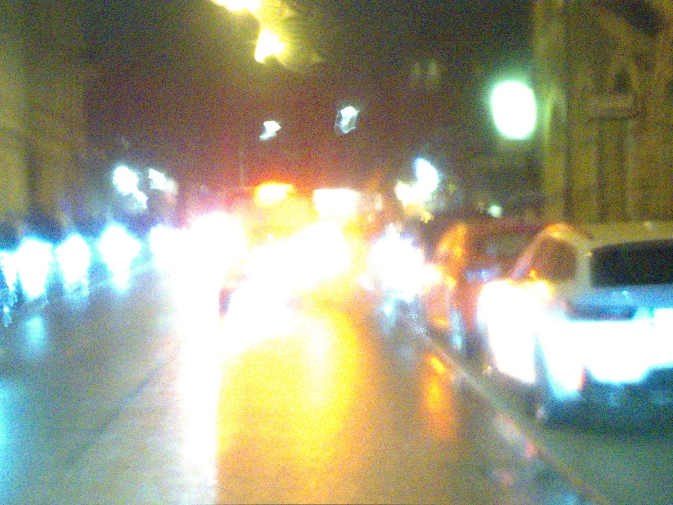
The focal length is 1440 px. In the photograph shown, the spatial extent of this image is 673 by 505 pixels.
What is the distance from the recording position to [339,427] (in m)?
11.0

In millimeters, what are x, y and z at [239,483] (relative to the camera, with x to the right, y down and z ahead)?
(-570, 1346, 8447)

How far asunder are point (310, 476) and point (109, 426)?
267 cm

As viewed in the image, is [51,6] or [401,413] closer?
[401,413]

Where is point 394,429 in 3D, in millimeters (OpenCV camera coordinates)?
(431, 1298, 10704)

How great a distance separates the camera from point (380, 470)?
9105mm

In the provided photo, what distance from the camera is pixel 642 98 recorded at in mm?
22290

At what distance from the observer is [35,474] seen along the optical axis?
8783mm

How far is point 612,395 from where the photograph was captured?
33.1 feet

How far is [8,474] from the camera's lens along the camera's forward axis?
29.9ft

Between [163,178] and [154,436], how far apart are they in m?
55.2

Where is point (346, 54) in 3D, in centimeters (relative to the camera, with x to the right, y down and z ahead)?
(53, -1064, 7785)

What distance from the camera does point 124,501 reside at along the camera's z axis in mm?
8034

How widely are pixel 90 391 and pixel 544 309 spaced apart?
14.6ft

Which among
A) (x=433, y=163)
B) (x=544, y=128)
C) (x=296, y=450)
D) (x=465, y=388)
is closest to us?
(x=296, y=450)

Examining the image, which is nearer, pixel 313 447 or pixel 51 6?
pixel 313 447

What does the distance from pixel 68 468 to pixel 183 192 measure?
186 ft

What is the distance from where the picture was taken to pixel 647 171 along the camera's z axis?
82.4ft

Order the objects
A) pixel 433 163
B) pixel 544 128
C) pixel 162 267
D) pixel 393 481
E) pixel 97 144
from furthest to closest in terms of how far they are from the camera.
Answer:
pixel 433 163
pixel 97 144
pixel 162 267
pixel 544 128
pixel 393 481

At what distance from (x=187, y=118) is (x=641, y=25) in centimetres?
5777

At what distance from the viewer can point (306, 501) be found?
26.7ft

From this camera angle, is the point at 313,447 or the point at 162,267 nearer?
the point at 313,447

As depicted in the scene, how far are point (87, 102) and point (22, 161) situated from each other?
46.8ft
